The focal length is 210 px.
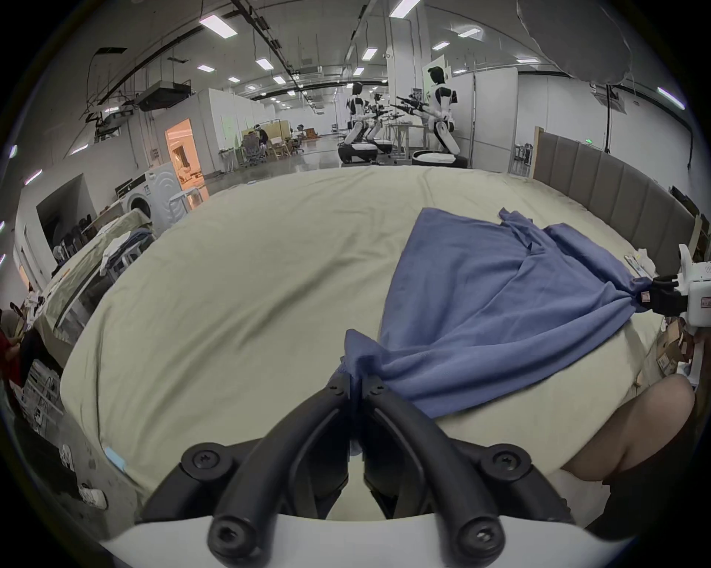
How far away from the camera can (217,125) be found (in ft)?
14.333

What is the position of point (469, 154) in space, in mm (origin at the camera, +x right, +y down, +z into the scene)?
(1939, -2243, 2806)

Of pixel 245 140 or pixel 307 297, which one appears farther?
pixel 245 140

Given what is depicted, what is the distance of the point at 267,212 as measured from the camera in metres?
0.504

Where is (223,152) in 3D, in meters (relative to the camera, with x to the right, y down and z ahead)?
(-4.241, -4.242, 4.973)

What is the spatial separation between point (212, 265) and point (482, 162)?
3.724 meters

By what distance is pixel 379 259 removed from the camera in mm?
301

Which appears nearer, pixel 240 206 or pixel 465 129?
pixel 240 206

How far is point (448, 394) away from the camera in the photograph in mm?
132

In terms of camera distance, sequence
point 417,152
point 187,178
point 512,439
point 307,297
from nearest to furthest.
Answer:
point 512,439, point 307,297, point 417,152, point 187,178

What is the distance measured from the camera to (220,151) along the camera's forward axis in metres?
4.893

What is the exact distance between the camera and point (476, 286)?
9.36 inches

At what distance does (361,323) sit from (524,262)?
0.888 feet

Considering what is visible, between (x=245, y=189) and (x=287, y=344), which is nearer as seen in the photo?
(x=287, y=344)

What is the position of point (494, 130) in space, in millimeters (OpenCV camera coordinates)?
(1974, -2196, 2004)

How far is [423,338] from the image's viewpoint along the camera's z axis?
188 mm

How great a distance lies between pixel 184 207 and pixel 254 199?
1.819 meters

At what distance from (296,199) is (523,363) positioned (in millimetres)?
622

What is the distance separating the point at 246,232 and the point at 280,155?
276.29 inches

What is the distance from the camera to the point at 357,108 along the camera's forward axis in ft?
9.090

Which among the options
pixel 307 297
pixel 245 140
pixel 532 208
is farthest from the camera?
pixel 245 140

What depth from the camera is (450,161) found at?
213.7 cm

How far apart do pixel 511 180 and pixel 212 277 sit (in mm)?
1267
